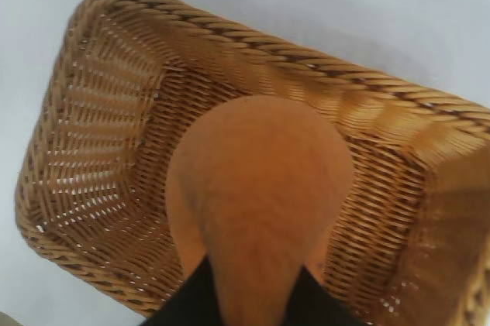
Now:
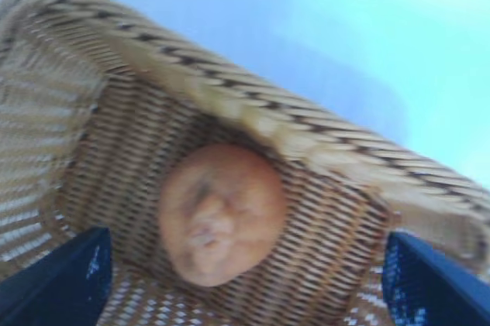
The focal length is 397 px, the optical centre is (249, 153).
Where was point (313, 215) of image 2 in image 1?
[354, 177]
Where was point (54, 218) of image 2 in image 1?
[129, 191]
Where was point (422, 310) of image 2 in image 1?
on the gripper
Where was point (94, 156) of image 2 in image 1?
[159, 136]
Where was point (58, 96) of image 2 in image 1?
[127, 85]
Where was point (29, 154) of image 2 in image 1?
[106, 135]
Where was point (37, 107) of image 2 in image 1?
[111, 93]
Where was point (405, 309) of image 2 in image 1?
on the gripper
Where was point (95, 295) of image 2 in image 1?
on the gripper
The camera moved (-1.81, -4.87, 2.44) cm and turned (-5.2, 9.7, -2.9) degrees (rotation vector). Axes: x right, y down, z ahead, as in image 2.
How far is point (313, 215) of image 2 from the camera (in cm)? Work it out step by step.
Match in image 1: (354, 177)
Lens distortion: small
With the camera's turn undone = (354, 177) rotated by (5.2, -9.7, 2.9) degrees = (284, 144)
Disparity in y = 144 - 215 = -71 px
Pixels from centre = 144 - 153 = -9 px
Depth = (focal length * move down - pixels from centre * move ahead) / disparity = (397 * (-4.87) - (-9) * 2.44) / (-71) = (-1933.39 - (-21.96)) / (-71) = -1911.43 / (-71) = 26.9 cm
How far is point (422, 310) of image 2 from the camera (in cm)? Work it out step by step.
Match in image 1: it moves with the camera, so can't triangulate
Estimated depth: about 10.0 cm
